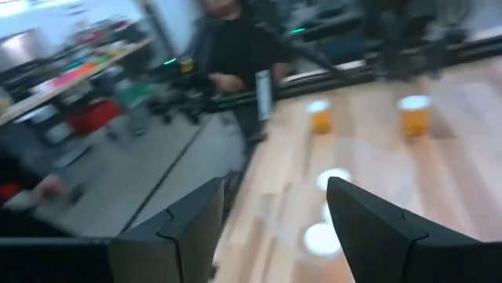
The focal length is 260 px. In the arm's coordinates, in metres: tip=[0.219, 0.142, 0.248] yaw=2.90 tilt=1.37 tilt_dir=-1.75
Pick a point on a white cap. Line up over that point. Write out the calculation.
White cap: at (323, 246)
Where the gripper would land: below the picture
Offset right in the picture ≈ 0.008 m
Offset up in the picture ≈ 0.150 m
Picture right, in the arm's axes = (cos(yaw), sin(yaw)) = (cos(2.90), sin(2.90)) = (-0.971, 0.239)
Picture up, in the arm's axes = (-sin(yaw), cos(yaw)) = (-0.239, -0.971)
Move = offset right × picture right + offset up × picture up = 0.008 × (-0.971, 0.239) + 0.150 × (-0.239, -0.971) = (-0.044, -0.144) m
New position = tip + move = (0.219, 0.142) + (-0.044, -0.144) = (0.175, -0.002) m
Distance to move = √((-0.044)² + (-0.144)²) = 0.151 m
Lined up to begin with (within 0.02 m)? 0.151 ≥ 0.02, so no
